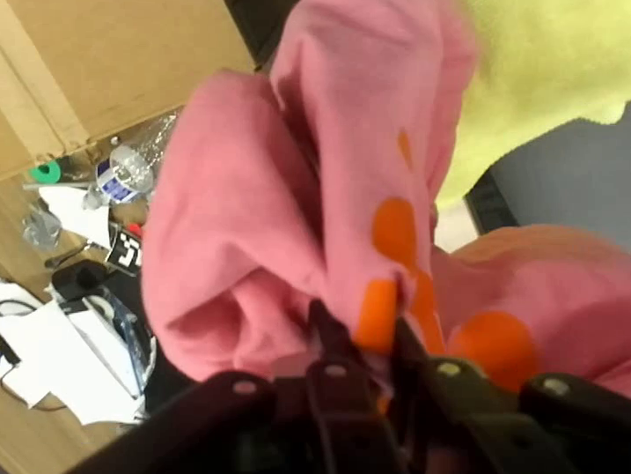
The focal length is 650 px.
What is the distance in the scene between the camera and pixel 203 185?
15.7 cm

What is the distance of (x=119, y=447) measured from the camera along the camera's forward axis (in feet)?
0.323

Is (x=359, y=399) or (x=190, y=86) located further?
(x=190, y=86)

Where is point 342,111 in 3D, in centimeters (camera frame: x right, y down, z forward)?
(0.6, -3.1, 16.3)

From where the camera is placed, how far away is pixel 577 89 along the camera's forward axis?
0.322m

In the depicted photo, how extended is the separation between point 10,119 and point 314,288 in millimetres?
437

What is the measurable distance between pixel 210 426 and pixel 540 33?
25.9 cm

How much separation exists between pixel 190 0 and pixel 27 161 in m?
0.214

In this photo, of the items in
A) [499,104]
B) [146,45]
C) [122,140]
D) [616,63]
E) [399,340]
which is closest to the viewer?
[399,340]

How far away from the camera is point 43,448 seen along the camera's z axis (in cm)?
135.9

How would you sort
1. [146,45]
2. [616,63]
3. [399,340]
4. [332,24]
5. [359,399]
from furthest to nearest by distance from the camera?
1. [146,45]
2. [616,63]
3. [332,24]
4. [399,340]
5. [359,399]

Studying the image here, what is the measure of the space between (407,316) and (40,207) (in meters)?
0.874

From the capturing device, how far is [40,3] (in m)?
0.434

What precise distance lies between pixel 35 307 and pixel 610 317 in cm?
103.2

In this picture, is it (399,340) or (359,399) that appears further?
(399,340)

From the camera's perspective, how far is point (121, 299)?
975mm

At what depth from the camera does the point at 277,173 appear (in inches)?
6.31

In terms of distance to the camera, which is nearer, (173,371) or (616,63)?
(616,63)

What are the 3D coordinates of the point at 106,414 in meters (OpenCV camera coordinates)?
(-0.382, 0.324, 1.134)

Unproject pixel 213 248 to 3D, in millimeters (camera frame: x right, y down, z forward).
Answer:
(-25, 3, 154)

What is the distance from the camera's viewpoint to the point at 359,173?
155mm

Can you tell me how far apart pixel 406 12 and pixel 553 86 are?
17.3cm

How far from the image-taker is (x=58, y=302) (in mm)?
1001
